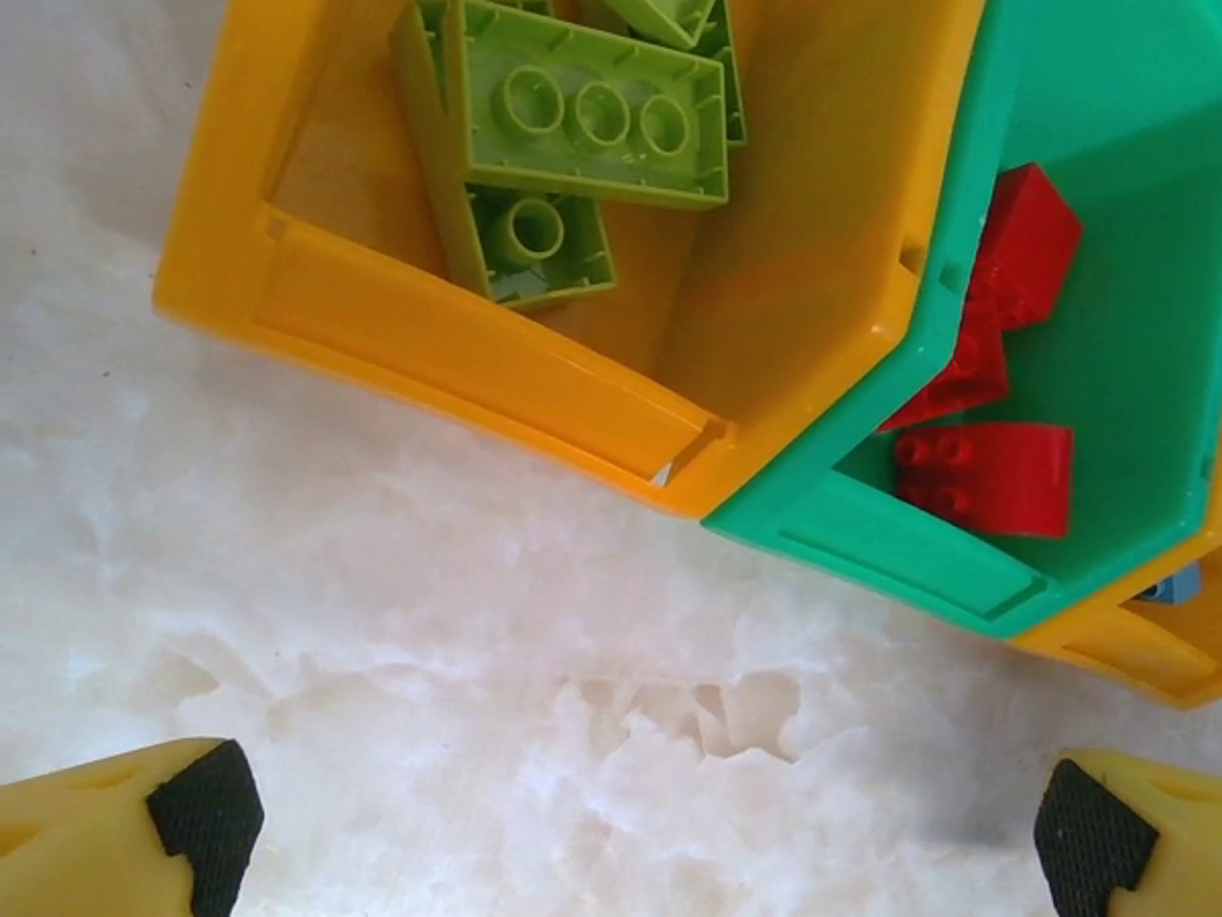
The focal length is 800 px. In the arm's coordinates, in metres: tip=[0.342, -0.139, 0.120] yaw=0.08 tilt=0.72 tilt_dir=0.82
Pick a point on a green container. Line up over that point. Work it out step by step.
Green container: at (1109, 303)
Going straight down, the gripper lands at: (390, 642)
Error right in the image: about 0.203 m
Error up in the image: about 0.095 m
Image right, in the arm's axes = (cos(yaw), sin(yaw)) = (cos(0.08), sin(0.08)) = (0.997, 0.080)
Image up, in the arm's axes = (-sin(yaw), cos(yaw)) = (-0.080, 0.997)
Move = error right * image right + error up * image up = 0.203 * (0.997, 0.080) + 0.095 * (-0.080, 0.997) = (0.195, 0.111) m
New position = tip + move = (0.342, -0.139) + (0.195, 0.111) = (0.537, -0.028) m
Distance to move = sqrt(0.195^2 + 0.111^2) = 0.224 m
Lined up before the move (within 0.02 m)? 0.224 >= 0.02, so no
